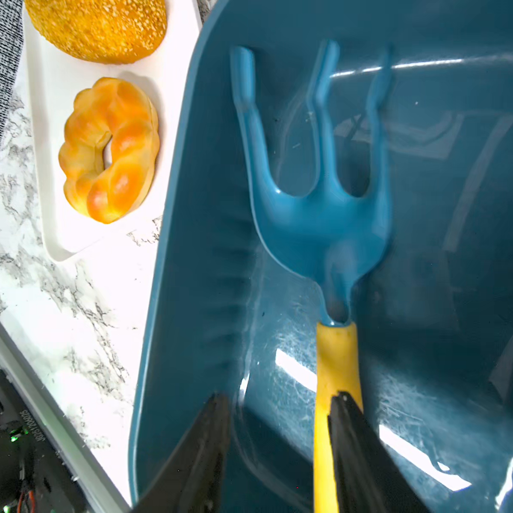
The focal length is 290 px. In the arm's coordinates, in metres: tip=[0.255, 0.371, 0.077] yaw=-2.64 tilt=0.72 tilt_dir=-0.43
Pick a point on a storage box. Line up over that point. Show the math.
Storage box: pixel (189, 274)
Spot straight below the gripper: (312, 384)
Gap right in the image ≈ -0.056 m
Gap up in the image ≈ 0.042 m
Image right, in the arm's axes = (cos(yaw), sin(yaw)) = (cos(-2.64), sin(-2.64)) = (-0.877, -0.481)
Image up, in the arm's axes = (-sin(yaw), cos(yaw)) = (0.481, -0.877)
Move = gap right × image right + gap up × image up = -0.056 × (-0.877, -0.481) + 0.042 × (0.481, -0.877) = (0.069, -0.010) m
New position = tip + move = (0.255, 0.371) + (0.069, -0.010) = (0.324, 0.361) m
Distance to move = √(0.069² + (-0.010)²) = 0.070 m
Lined up before the move (within 0.02 m)? 0.070 ≥ 0.02, so no
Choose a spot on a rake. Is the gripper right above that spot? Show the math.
Rake: pixel (322, 222)
Spot straight below the gripper: (312, 384)
Gap right in the image ≈ 0.002 m
Gap up in the image ≈ 0.065 m
Image right, in the arm's axes = (cos(yaw), sin(yaw)) = (cos(-2.64), sin(-2.64)) = (-0.877, -0.481)
Image up, in the arm's axes = (-sin(yaw), cos(yaw)) = (0.481, -0.877)
Move = gap right × image right + gap up × image up = 0.002 × (-0.877, -0.481) + 0.065 × (0.481, -0.877) = (0.030, -0.058) m
New position = tip + move = (0.255, 0.371) + (0.030, -0.058) = (0.285, 0.313) m
Distance to move = √(0.030² + (-0.058)²) = 0.065 m
Lined up (within 0.02 m)? 0.065 ≥ 0.02, so no
